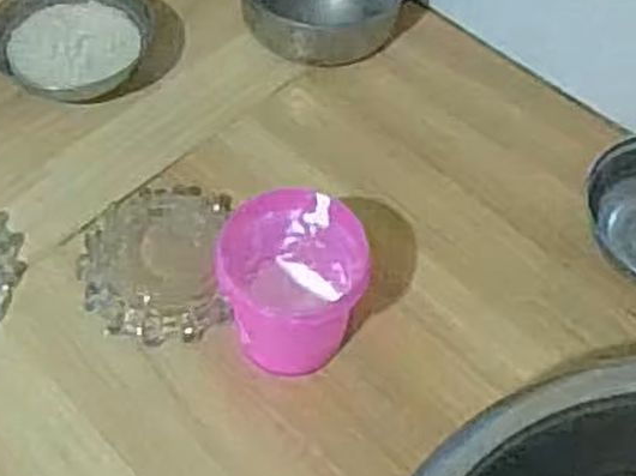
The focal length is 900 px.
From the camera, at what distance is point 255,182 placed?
69.8cm

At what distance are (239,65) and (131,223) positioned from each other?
0.625 feet

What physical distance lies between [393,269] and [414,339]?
0.190ft

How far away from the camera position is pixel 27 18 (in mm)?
735

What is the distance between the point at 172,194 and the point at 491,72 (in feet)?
1.006

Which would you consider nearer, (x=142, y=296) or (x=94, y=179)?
(x=142, y=296)

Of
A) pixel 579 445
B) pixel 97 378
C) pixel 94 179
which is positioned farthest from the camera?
pixel 94 179

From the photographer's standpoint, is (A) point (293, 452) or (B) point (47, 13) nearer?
(A) point (293, 452)

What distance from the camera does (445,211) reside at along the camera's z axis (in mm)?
703

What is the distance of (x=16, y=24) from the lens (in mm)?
733

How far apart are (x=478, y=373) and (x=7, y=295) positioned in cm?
33.8

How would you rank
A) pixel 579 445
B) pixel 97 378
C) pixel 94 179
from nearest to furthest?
1. pixel 579 445
2. pixel 97 378
3. pixel 94 179

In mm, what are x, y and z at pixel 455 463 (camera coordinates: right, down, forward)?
(71, 116, 477)

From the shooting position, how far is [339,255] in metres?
0.621

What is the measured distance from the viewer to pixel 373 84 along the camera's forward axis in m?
0.774

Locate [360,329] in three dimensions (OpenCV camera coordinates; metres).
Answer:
(0.030, 0.064, 0.644)

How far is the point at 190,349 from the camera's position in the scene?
2.047ft

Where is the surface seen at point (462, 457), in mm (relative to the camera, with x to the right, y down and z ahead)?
(75, 114, 479)

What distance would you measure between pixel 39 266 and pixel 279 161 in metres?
0.202

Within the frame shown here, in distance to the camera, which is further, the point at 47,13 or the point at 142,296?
the point at 47,13

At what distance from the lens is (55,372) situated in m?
0.617

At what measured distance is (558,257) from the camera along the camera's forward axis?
2.248 feet

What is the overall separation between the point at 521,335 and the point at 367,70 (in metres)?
0.272
